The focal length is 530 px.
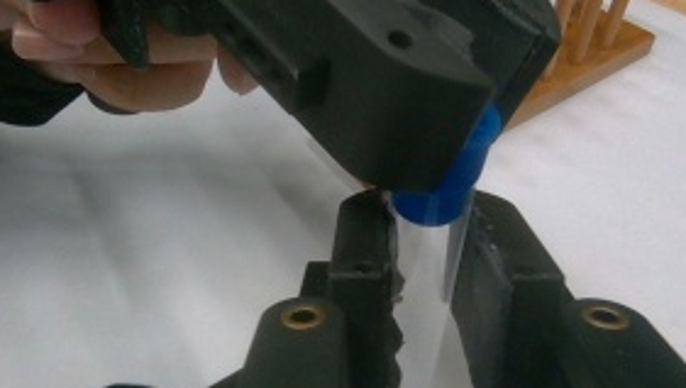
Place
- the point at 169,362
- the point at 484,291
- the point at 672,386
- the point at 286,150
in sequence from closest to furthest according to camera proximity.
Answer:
the point at 672,386 < the point at 484,291 < the point at 169,362 < the point at 286,150

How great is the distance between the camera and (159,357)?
0.727 ft

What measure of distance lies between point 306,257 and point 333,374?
0.642 feet

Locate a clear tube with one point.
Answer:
[426,323]

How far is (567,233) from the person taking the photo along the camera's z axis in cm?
25.7

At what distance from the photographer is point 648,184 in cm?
27.7

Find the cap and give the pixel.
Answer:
(452,186)

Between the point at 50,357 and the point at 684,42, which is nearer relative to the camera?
the point at 50,357

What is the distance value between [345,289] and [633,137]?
0.29 metres

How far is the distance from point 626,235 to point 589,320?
0.705ft

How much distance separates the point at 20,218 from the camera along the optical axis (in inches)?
11.12

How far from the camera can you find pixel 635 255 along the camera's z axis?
0.803 feet

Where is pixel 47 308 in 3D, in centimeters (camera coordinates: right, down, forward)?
(-13.2, 5.1, 24.2)

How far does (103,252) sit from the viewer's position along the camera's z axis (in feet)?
0.86

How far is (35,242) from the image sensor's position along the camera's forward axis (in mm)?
270

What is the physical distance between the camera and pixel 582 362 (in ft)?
0.20

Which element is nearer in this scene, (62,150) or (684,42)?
(62,150)

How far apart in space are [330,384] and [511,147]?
0.881 feet

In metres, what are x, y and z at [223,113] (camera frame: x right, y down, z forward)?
(-0.074, -0.050, 0.339)
